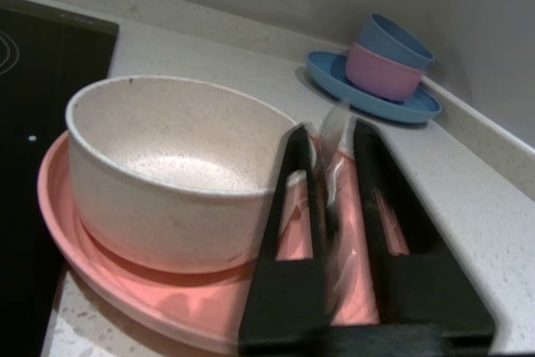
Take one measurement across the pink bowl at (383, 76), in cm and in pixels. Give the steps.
Real size ≈ 10.9 cm
Endpoints: (347, 61), (415, 90)
Size in pixels = √((415 - 347)² + (90 - 61)²) = 74 px
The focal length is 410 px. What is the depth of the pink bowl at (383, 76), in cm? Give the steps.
Distance = focal length × real size / size in pixels = 410 × 10.9 / 74 = 60.4 cm
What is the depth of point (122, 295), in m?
0.138
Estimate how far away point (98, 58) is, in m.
0.381
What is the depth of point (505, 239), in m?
0.347
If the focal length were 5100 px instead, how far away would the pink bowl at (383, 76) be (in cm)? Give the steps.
Distance = focal length × real size / size in pixels = 5100 × 10.9 / 74 = 751.2 cm
